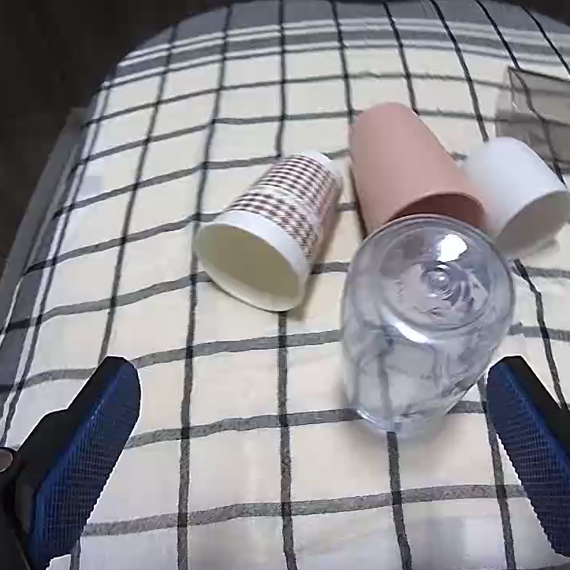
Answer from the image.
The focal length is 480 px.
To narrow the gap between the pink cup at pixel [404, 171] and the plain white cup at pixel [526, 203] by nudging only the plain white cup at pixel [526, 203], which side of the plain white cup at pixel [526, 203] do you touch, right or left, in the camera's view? right
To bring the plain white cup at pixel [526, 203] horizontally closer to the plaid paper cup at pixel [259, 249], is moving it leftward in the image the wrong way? no
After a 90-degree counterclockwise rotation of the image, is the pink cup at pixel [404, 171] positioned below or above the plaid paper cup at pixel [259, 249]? above
